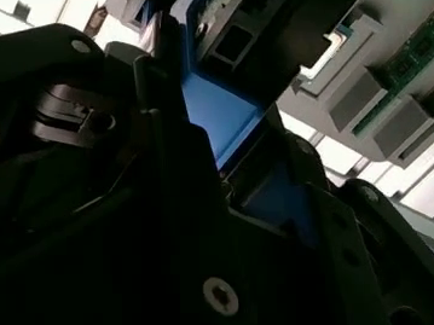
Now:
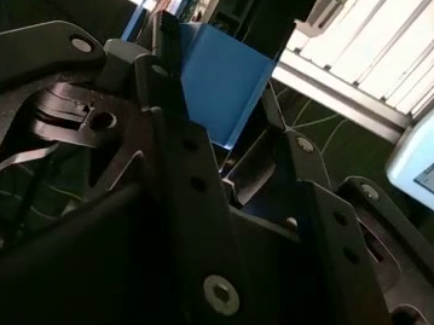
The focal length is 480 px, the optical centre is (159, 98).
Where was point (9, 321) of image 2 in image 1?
on the gripper
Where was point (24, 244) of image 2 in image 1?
on the gripper
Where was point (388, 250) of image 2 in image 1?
on the gripper
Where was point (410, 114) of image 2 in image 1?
out of view
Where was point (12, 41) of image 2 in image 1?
on the gripper
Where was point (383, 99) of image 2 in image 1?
out of view
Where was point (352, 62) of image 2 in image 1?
out of view
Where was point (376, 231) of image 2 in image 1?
on the gripper
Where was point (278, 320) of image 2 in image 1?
on the gripper
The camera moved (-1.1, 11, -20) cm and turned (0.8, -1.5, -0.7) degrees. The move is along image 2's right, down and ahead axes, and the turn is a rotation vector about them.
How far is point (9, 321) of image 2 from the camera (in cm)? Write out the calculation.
Same point in image 1: it moves with the camera, so can't triangulate
Estimated depth ~ 5.7 cm
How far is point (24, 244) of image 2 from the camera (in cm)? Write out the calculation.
Same point in image 1: it moves with the camera, so can't triangulate
Estimated depth ~ 6.8 cm
